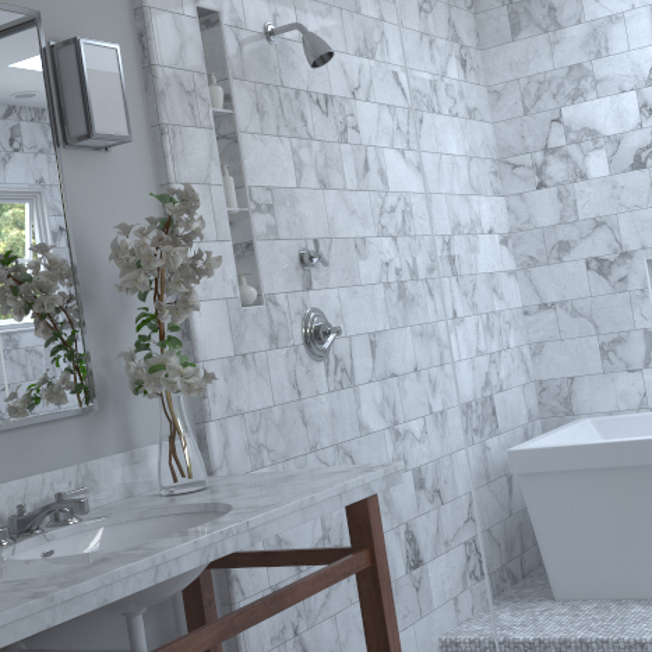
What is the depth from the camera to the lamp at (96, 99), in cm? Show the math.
Edge pixels: (82, 37), (97, 148)
Real span parallel to the image plane: about 28.0 cm
Span in the image = sqrt((97 - 82)^2 + (148 - 37)^2) = 112 px
Focal length: about 1240 px
Depth = focal length * real span / span in the image = 1240 * 28.0 / 112 = 310.0 cm
